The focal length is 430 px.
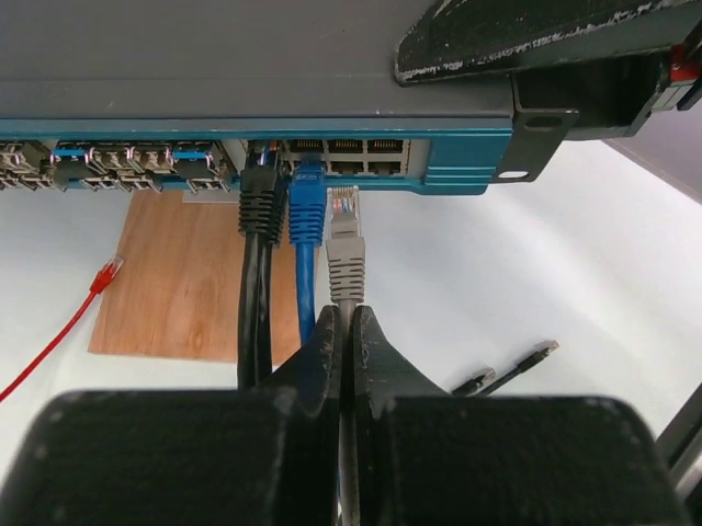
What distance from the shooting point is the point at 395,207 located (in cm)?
46.4

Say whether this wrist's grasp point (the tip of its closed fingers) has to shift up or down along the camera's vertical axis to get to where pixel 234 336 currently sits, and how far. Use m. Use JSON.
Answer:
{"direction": "down", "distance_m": 0.051}

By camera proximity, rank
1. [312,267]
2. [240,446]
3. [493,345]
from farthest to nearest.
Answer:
1. [493,345]
2. [312,267]
3. [240,446]

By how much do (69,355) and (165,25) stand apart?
40.0 centimetres

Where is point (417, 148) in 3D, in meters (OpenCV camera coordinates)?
(0.022, -0.041, 0.150)

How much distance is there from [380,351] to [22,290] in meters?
0.52

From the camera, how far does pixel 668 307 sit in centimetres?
40.4

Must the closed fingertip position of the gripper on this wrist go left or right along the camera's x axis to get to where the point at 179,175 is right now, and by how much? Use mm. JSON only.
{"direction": "left", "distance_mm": 60}

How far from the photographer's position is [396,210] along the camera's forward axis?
0.46 m

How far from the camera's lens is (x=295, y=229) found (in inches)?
5.85

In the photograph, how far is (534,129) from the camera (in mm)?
141

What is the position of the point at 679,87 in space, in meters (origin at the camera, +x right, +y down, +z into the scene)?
(0.107, -0.059, 0.140)

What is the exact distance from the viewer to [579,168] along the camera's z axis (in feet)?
1.52

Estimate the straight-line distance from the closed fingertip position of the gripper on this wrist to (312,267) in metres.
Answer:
0.02

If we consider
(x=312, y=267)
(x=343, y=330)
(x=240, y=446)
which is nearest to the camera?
(x=240, y=446)

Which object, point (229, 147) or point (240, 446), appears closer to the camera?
point (240, 446)

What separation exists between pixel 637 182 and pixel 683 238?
72 mm

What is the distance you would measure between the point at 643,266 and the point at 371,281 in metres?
0.27

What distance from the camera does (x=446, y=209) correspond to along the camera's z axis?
458 mm

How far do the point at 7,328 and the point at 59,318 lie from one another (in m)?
0.06

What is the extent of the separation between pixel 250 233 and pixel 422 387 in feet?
0.28

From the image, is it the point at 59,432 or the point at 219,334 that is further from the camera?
the point at 219,334

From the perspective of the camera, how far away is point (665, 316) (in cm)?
40.1

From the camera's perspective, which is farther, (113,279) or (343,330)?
(113,279)

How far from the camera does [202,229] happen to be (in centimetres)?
46.1

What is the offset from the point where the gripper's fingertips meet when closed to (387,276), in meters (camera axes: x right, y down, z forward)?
(0.035, -0.007, 0.287)

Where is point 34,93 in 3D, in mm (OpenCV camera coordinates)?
(-110, -59, 146)
